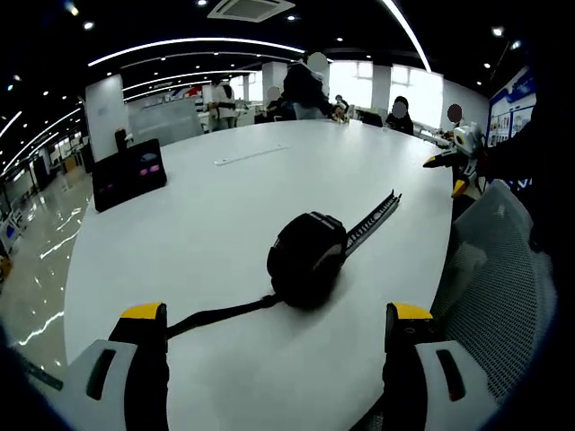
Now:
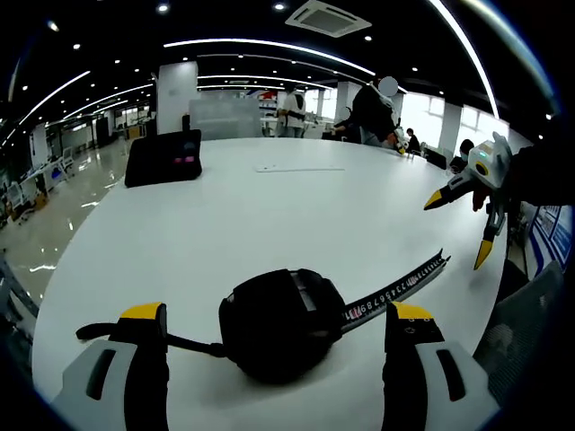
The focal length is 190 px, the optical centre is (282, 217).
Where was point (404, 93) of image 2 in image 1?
[331, 63]
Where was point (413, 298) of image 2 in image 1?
[383, 228]
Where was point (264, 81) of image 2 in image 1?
[188, 78]
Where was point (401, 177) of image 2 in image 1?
[343, 141]
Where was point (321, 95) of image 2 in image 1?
[245, 80]
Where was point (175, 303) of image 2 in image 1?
[210, 286]
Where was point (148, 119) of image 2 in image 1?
[82, 146]
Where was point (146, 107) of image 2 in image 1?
[77, 134]
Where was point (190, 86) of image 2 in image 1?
[117, 101]
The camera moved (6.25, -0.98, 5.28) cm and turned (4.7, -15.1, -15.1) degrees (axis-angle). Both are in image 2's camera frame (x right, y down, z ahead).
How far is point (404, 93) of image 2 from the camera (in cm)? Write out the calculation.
Match in image 1: (331, 63)
Lens distortion: too large to triangulate
Depth by eye: about 449.0 cm
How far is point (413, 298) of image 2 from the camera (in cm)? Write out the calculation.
Match in image 1: (383, 228)
Lens distortion: too large to triangulate
Depth by eye: about 18.5 cm
